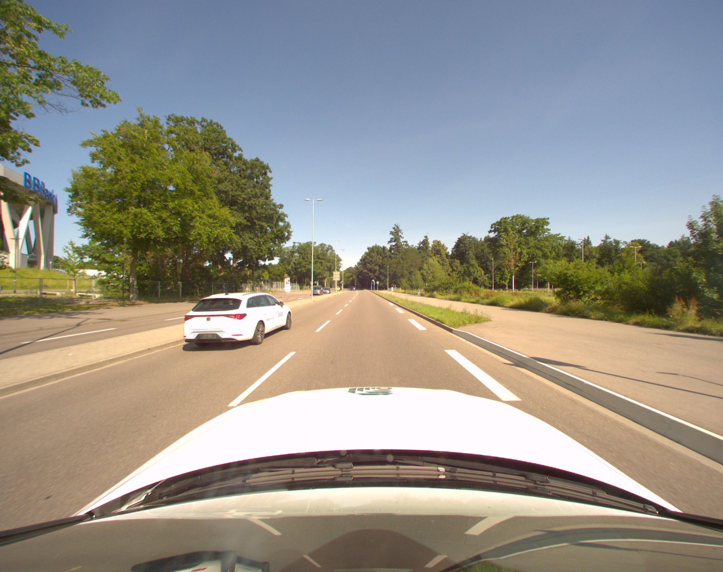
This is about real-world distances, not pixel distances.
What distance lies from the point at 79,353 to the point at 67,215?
2154cm

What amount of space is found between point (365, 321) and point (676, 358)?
902 centimetres

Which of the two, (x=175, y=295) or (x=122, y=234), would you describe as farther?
(x=175, y=295)

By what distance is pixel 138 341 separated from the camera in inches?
312

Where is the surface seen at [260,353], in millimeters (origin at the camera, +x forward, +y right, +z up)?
(6469, -2540, -1624)

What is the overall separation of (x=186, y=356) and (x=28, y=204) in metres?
17.2

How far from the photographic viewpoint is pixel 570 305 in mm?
13194

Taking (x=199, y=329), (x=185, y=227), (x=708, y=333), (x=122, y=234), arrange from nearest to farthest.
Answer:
(x=199, y=329), (x=708, y=333), (x=122, y=234), (x=185, y=227)

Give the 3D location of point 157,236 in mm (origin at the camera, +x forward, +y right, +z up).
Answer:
(20779, -16044, 3657)

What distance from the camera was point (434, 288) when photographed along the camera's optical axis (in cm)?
3919

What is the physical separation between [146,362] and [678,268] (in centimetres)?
1938

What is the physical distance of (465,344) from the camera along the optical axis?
269 inches

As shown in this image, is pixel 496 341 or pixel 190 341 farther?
pixel 496 341

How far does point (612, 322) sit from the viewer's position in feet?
34.2

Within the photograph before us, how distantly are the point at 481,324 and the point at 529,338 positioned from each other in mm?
2865

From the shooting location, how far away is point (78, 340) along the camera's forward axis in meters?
8.97

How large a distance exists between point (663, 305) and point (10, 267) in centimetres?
4264

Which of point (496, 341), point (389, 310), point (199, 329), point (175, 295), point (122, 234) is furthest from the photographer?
point (175, 295)

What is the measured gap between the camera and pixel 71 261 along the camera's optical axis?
33.1 metres

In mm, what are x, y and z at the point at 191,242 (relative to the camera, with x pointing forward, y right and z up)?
(25782, -16682, 3927)

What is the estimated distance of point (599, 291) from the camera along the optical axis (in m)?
13.7

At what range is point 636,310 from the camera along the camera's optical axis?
1125 centimetres

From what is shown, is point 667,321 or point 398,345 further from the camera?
point 667,321
